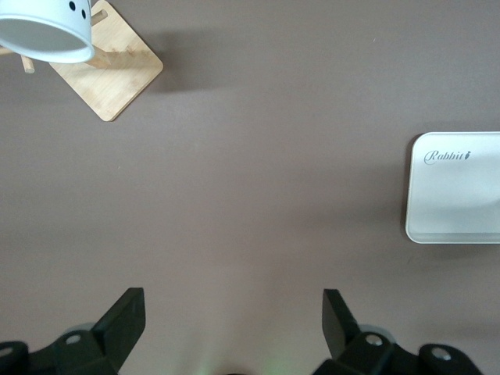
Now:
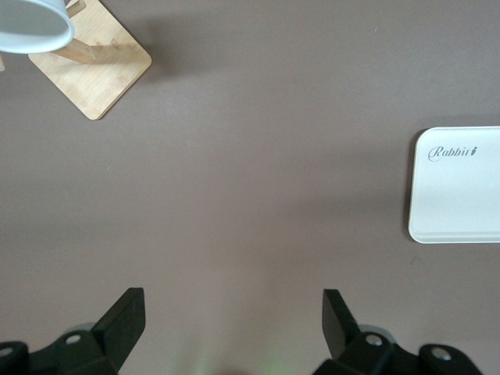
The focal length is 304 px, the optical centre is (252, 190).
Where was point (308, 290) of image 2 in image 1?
[309, 288]
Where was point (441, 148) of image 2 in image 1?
[437, 151]
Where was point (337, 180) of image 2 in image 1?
[337, 182]
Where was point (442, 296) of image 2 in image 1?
[438, 295]
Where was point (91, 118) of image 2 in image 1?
[105, 119]
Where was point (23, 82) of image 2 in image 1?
[41, 85]
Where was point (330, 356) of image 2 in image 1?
on the gripper
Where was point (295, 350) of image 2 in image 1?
[296, 347]
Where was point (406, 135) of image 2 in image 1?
[403, 139]
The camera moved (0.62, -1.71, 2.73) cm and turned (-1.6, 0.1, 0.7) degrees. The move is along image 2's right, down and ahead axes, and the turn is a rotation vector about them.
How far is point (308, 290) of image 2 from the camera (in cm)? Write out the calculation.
In image 1: (309, 288)
Lens distortion: small
Corrected for the turn = (309, 288) rotated by (1.6, -0.1, -0.7) degrees = (309, 278)
Disparity in y = 278 − 290 = -12 px
Pixels from centre = 278 − 190 = 88 px
Depth = (focal length × move down − pixels from centre × move ahead) ÷ disparity = (304 × (-1.71) − 88 × 2.73) ÷ (-12) = (-519.84 − 240.24) ÷ (-12) = -760.08 ÷ (-12) = 63.3 cm
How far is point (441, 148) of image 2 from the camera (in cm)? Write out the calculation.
In image 1: (437, 151)
Lens distortion: small
Corrected for the turn = (437, 151) rotated by (1.6, -0.1, -0.7) degrees = (436, 140)
Disparity in y = 140 − 148 = -8 px, too small to triangulate
Depth ≈ 55.5 cm
